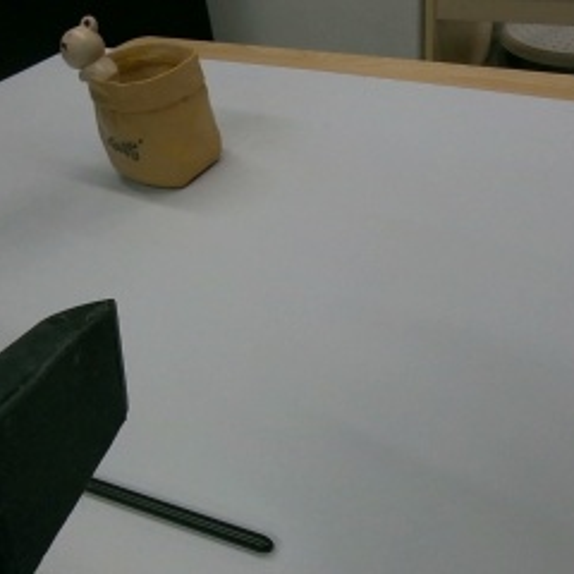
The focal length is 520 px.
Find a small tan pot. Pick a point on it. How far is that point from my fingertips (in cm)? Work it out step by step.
Where the fingertips would meet: pixel (353, 317), depth ≈ 11.2 cm
Small tan pot: pixel (159, 135), depth ≈ 33.5 cm
Ahead = object depth − fingertip depth = 33.5 − 11.2 = 22.3 cm
Right of the fingertips ≈ -10.8 cm
Down from the fingertips ≈ -10.4 cm
Distance = √(ahead² + right² + down²) = √(22.3² + (-10.8)² + (-10.4)²) = 26.9 cm
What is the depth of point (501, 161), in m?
0.338
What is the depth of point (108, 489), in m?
0.203
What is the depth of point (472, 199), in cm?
31.2
